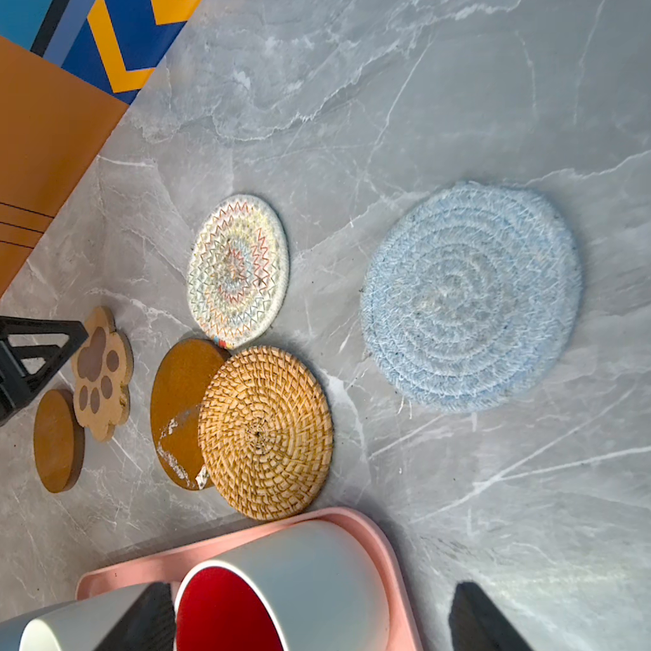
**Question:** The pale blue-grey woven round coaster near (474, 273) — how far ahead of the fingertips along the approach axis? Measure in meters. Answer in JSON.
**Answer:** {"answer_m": 0.141}

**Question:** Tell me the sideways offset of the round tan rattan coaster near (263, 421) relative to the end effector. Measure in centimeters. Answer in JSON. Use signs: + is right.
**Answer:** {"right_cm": -3.3}

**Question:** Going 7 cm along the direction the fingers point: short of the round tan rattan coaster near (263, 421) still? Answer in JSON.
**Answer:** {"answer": true}

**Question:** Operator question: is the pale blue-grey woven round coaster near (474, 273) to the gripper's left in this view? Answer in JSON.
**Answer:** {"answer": false}

